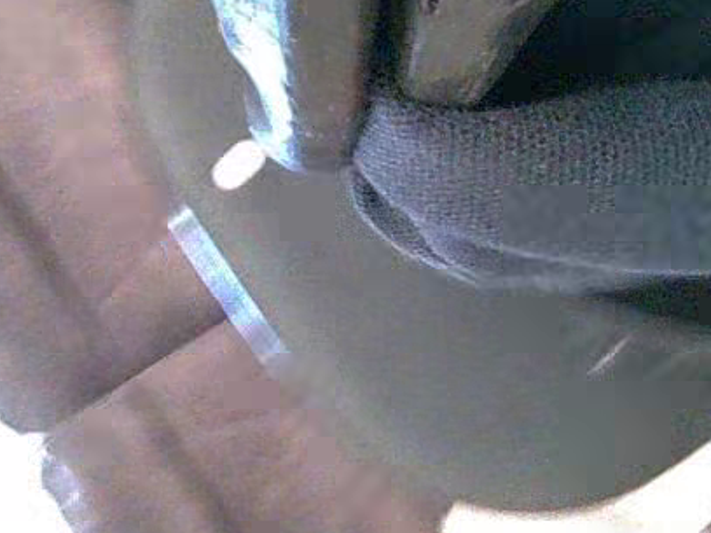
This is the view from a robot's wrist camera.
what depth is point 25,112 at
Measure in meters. ~0.900 m
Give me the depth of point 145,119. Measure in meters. ~0.385 m
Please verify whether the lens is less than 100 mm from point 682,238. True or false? true
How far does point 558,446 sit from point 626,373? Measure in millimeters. ~52 mm
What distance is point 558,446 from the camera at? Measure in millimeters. ~370 mm
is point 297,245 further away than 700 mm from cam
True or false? false
